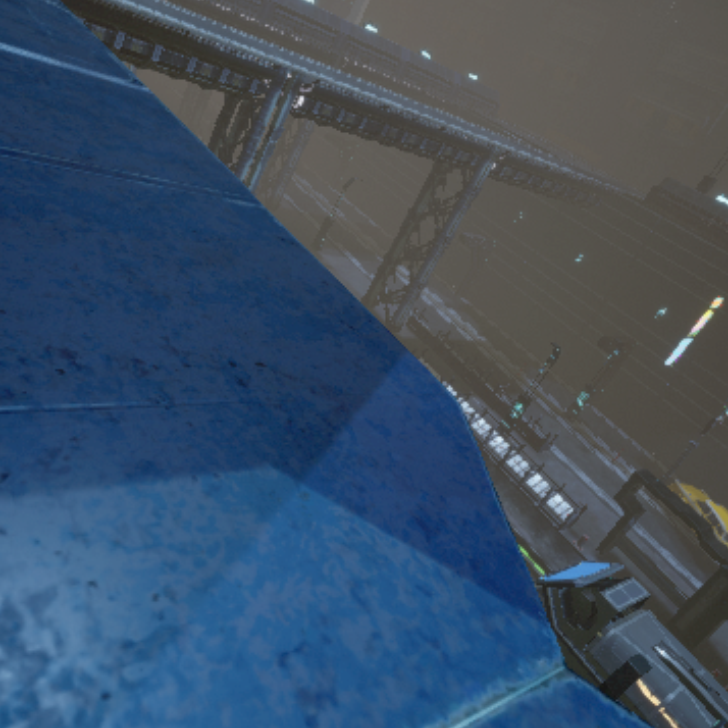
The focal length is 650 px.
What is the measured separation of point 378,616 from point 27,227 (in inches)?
35.3

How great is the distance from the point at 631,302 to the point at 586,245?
15.5ft

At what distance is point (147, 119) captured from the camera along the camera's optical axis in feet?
6.71

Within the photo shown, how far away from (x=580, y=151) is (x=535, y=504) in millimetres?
40093

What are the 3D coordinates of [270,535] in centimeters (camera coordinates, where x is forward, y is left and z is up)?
(84, 12, -21)

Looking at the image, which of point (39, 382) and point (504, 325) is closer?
point (39, 382)

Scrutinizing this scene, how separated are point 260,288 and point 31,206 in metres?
0.49

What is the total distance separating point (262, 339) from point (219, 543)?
0.50 m

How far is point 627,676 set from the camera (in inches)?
601

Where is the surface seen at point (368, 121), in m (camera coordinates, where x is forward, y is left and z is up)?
(27.19, -0.15, 10.55)

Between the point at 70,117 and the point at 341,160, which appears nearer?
the point at 70,117

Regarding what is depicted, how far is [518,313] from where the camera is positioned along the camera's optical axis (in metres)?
47.5

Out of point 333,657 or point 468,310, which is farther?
point 468,310

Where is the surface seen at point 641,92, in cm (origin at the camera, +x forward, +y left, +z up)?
(5435, -2295, 2284)

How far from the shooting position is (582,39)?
2314 inches

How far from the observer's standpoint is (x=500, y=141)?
34.6 m

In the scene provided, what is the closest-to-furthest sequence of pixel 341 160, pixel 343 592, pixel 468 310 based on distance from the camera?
pixel 343 592
pixel 468 310
pixel 341 160

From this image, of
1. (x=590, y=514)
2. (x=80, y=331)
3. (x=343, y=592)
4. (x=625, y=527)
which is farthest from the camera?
(x=590, y=514)

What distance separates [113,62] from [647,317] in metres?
43.0

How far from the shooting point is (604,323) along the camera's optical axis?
43066 mm

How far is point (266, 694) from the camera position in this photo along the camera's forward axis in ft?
2.20

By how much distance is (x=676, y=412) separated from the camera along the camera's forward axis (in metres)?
40.4

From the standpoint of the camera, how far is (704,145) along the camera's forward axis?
173 feet
